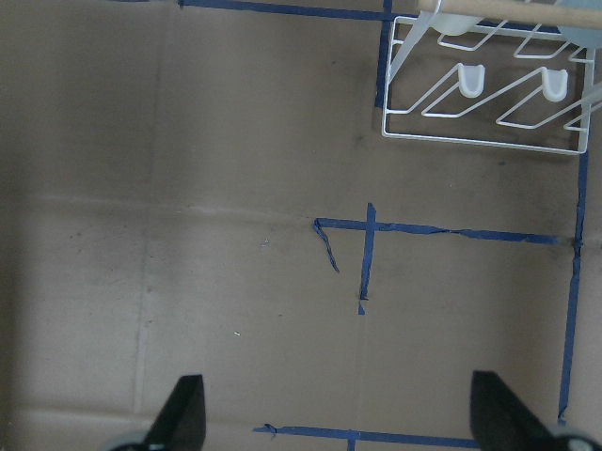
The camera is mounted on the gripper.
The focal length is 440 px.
Tell me if point x=199, y=137 is nearer to the camera than 1000 mm.

yes

How far is it from point x=481, y=256 over to point x=475, y=345 in millimeters? No need to be exact. Number only.

101

What's the camera's distance to point x=20, y=224 in millimeters? No need to be exact. Number only.

498

Estimate the true distance between point x=199, y=137 and point x=303, y=334. I need it in millimeters. No need to be exact. Number only.

253

I want to know how far point x=466, y=285 is from the camera. I need it in millimeters. No need to be exact. Number only.

499

I'd like the distance from the camera to point x=303, y=334. I need it in millimeters. No need to be exact. Number only.

499

At what distance from the camera does point x=475, y=345 appear in millimeters? No need to be exact. Number only.

500

